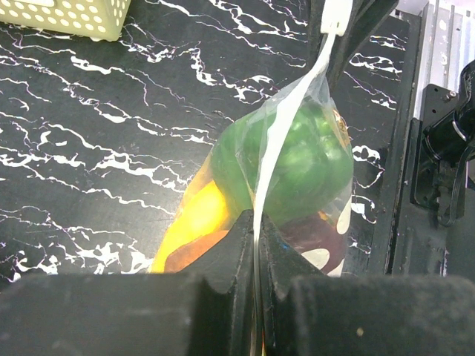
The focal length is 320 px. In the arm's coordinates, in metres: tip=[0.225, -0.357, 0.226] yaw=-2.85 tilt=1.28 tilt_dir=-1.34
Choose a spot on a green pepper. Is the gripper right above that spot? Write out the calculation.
Green pepper: at (313, 170)
Where the gripper would land: (255, 219)
Error right in the image ≈ 0.021 m
Error up in the image ≈ 0.015 m
Image right, in the arm's axes = (cos(yaw), sin(yaw)) = (cos(-2.85), sin(-2.85)) = (-0.958, -0.287)
Image up, in the arm's axes = (-sin(yaw), cos(yaw)) = (0.287, -0.958)
Move = error right × image right + error up × image up = 0.021 × (-0.958, -0.287) + 0.015 × (0.287, -0.958) = (-0.016, -0.020) m
Target = tip + move = (0.225, -0.357) + (-0.016, -0.020) = (0.209, -0.377) m
Length of the move = √((-0.016)² + (-0.020)²) = 0.026 m
Lined up (within 0.02 m)? 0.026 ≥ 0.02, so no
